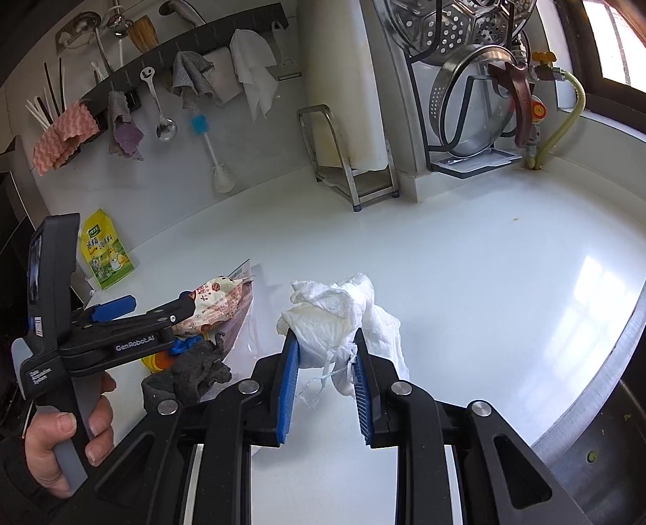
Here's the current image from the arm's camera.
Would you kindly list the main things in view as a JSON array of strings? ["black gripper with blue pads", "hand", "crumpled white plastic bag or tissue", "yellow packet", "wall rail with hanging utensils", "hanging cloths", "metal rack with lids", "yellow-green hose", "window", "white countertop"]
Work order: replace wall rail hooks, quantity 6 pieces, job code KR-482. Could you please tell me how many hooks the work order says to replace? The work order says to replace 6 pieces.
So how far away from us is pixel (411, 148) in this picture? No need to be exact. Say it as you would aloud. Thirteen inches
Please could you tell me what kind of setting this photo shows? It shows a kitchen with a glossy white countertop.
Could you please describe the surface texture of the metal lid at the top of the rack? The metal lid is perforated with many holes.
Straight-line distance, the crumpled white tissue located at (340, 315) to pixel (184, 154)? No need to be exact. Say it as you would aloud. Twenty-one inches
